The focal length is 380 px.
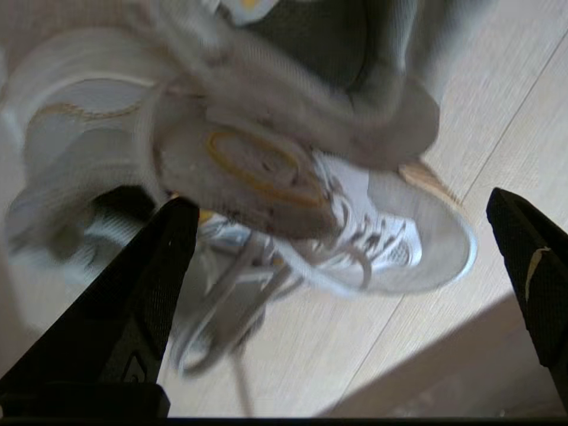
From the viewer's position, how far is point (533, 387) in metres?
0.495

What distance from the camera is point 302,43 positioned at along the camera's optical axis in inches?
8.37

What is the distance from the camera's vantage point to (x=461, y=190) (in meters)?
0.299

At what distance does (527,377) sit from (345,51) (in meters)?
0.498

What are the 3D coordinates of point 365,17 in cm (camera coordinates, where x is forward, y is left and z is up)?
(21.0, -4.6, 10.9)

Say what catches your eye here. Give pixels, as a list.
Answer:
- shoes (405, 248)

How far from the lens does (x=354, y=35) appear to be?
0.705ft

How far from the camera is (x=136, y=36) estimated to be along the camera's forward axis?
20.0 cm

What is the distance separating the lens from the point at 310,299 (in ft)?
1.129

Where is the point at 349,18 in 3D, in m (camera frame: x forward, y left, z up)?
(0.209, -0.037, 0.107)

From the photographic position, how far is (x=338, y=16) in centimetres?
20.8

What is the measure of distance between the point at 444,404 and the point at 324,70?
0.477 metres

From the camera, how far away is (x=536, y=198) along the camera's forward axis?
12.41 inches
